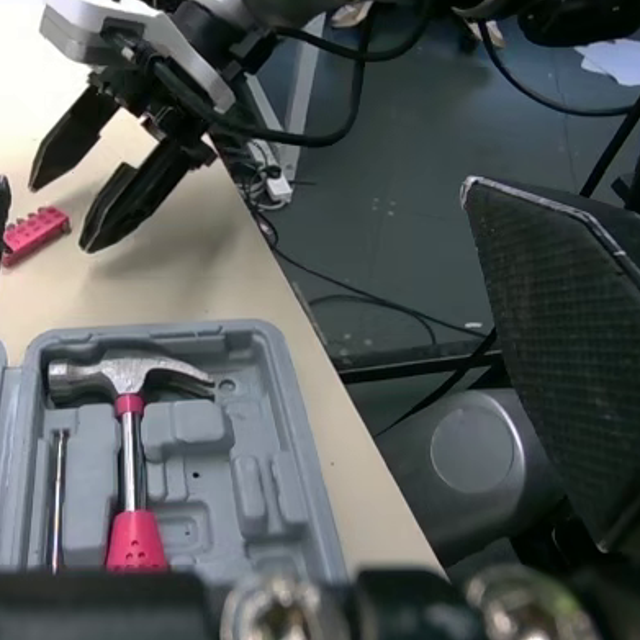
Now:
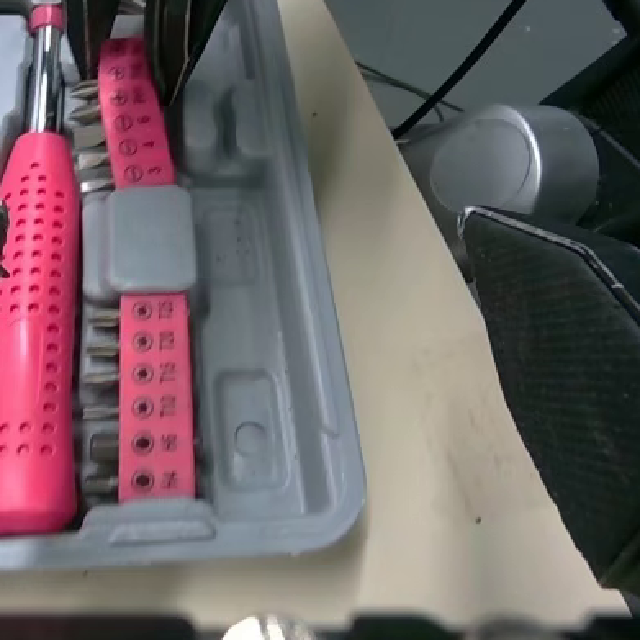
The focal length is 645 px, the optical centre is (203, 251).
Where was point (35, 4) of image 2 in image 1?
[118, 393]
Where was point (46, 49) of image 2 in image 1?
[130, 433]
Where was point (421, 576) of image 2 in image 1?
out of view
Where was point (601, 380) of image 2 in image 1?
on the gripper
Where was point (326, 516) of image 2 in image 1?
out of view
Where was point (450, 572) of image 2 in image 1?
out of view
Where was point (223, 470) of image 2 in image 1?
out of view
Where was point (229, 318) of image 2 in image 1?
out of view
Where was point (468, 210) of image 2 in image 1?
on the gripper
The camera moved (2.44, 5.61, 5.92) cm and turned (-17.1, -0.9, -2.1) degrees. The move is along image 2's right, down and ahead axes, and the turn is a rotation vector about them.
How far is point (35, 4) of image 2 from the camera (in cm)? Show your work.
Match in image 1: (118, 393)
Lens distortion: small
Without the rotation = (118, 393) rotated by (17.1, 0.9, 2.1) degrees = (128, 195)
Shift in y = 195 - 4 = 191 px
Pixels from centre = 195 - 251 = -56 px
Depth = (focal length * move down - pixels from centre * move ahead) / shift = (645 * 5.61 - (-56) * 5.92) / 191 = (3618.45 - (-331.52)) / 191 = 3949.97 / 191 = 20.7 cm
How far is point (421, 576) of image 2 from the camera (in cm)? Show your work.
Match in image 1: out of view, so can't triangulate
Depth: about 14.6 cm
